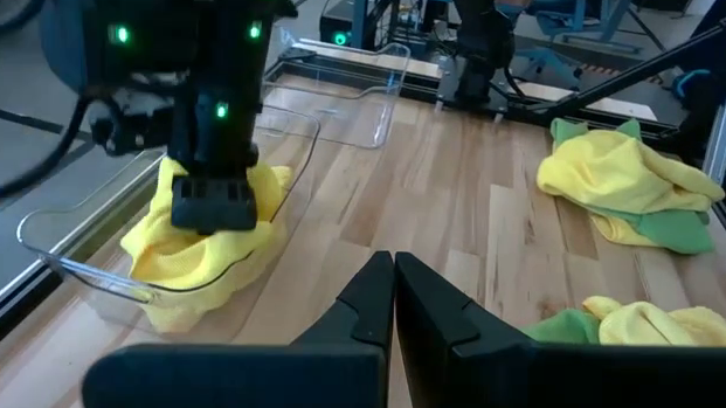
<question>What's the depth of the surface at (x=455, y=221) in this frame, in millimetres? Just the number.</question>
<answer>483</answer>
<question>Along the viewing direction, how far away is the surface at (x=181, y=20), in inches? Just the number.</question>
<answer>8.4</answer>
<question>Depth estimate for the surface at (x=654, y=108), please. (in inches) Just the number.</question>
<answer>29.4</answer>
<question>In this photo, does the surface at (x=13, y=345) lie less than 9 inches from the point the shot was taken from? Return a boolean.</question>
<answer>False</answer>
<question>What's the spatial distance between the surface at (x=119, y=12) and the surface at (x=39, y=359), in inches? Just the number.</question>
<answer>11.8</answer>
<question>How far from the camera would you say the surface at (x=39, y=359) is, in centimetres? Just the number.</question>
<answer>31.4</answer>
